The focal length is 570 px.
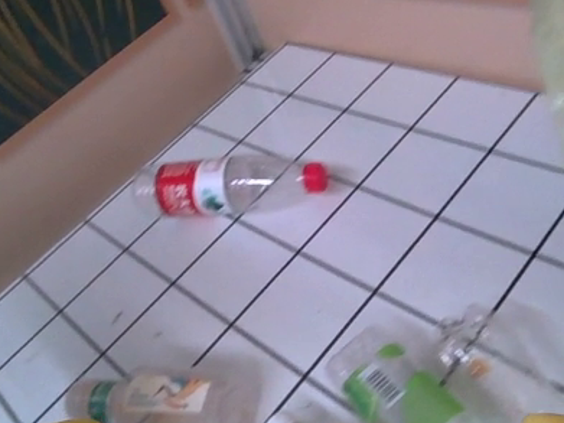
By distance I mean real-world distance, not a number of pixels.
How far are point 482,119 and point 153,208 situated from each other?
1.252 feet

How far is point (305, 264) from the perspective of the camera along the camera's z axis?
563mm

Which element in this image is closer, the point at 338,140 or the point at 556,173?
the point at 556,173

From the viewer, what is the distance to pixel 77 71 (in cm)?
76.4

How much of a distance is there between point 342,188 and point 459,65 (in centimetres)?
21.4

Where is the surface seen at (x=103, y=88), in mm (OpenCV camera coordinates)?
(-245, -168, 794)

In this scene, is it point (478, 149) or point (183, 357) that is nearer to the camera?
point (183, 357)

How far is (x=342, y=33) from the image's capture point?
781 millimetres

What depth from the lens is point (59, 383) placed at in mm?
566

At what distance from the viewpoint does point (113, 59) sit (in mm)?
793

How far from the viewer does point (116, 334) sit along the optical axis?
0.586 m

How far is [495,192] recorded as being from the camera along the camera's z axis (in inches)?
21.39

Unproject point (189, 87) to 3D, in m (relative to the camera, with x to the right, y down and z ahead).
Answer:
(-0.141, -0.190, 0.888)

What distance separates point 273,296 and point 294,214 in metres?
0.106

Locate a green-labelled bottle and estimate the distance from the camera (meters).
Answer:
[414, 412], 0.365 meters

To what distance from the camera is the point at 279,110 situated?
30.05 inches

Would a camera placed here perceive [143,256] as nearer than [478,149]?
No

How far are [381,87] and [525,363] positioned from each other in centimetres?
40.8
